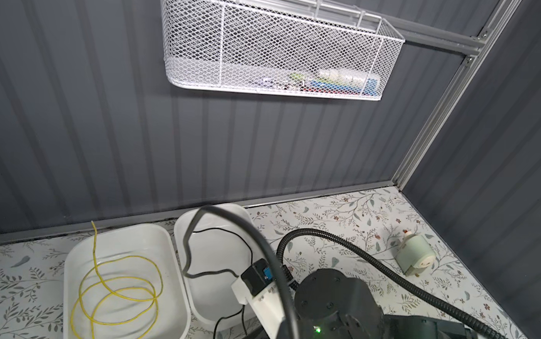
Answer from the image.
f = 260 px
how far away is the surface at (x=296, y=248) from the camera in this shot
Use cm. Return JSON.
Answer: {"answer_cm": 63.6}
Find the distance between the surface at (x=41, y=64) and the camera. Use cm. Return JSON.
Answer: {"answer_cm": 43.0}
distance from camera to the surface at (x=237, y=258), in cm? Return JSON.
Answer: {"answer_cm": 58.5}
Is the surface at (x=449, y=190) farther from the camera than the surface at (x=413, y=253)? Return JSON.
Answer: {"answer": true}
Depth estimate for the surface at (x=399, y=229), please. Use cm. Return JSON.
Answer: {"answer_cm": 74.9}
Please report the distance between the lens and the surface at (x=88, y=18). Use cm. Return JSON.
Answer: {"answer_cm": 41.3}
